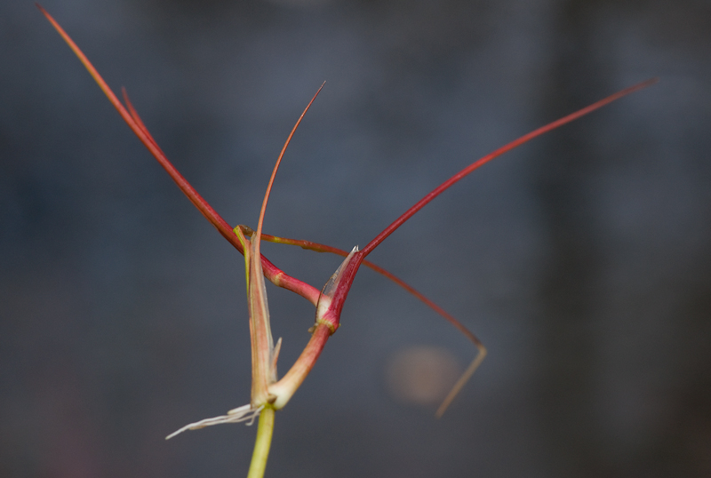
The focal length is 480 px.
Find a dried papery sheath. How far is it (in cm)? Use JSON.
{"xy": [228, 418], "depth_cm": 4.9}
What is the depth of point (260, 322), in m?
0.049
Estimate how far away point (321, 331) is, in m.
0.048
